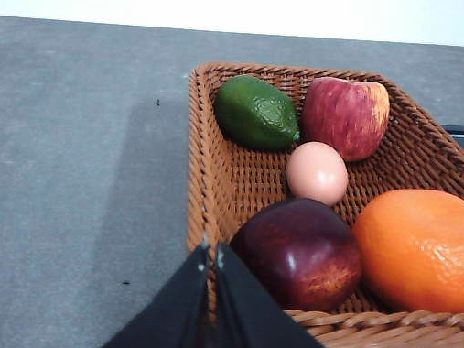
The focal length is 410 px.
Straight-line distance, the red-yellow apple at pixel (x=348, y=116) to the dark red fruit at pixel (x=300, y=251): 0.165 meters.
As for the red-yellow apple and the orange fruit at pixel (x=428, y=251), the farther away is the red-yellow apple.
To grasp the green avocado-like fruit at pixel (x=256, y=112), the gripper must open about 0.058 meters.
